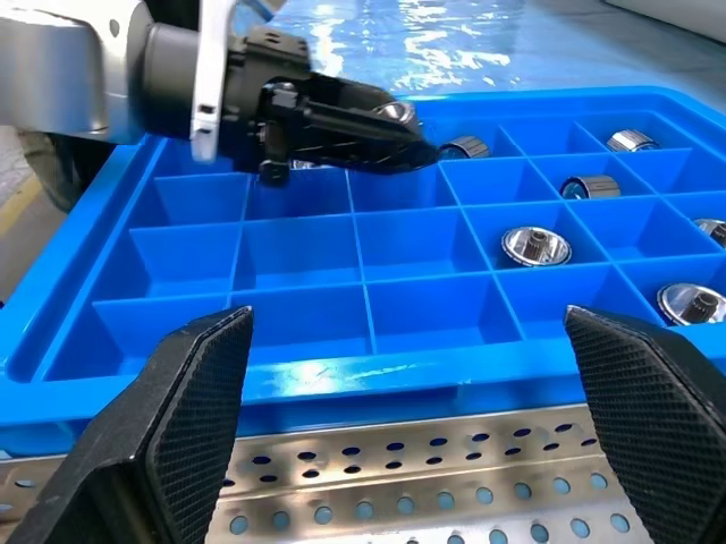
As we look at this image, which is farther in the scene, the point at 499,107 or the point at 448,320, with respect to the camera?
the point at 499,107

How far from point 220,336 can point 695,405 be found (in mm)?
76

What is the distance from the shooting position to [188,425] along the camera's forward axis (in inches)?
2.61

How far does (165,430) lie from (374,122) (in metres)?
0.16

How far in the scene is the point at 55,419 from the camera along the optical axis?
0.12 metres

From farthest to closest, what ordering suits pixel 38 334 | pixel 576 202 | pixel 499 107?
pixel 499 107 > pixel 576 202 > pixel 38 334

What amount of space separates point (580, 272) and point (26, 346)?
211 millimetres

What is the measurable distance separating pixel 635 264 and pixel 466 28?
55.4 cm

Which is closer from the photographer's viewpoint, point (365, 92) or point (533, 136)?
point (365, 92)

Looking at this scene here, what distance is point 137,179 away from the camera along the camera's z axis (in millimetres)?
233

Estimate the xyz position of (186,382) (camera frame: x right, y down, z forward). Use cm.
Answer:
(-2.6, 1.7, 6.7)

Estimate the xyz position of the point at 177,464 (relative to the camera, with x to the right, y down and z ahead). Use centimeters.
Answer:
(-2.6, 2.7, 6.3)

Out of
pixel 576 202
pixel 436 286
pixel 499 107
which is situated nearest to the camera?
pixel 436 286

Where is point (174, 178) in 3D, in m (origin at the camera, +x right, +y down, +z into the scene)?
(-0.100, -0.051, 0.240)

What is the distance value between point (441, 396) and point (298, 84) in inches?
5.07

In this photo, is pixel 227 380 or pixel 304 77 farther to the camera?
pixel 304 77

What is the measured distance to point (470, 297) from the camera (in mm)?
192

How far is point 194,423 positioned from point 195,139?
0.14 m

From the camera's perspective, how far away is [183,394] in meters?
0.07

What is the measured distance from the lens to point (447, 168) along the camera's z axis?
259mm

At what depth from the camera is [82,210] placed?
0.653 feet

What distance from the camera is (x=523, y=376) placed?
13.2cm

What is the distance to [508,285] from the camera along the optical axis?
0.19m
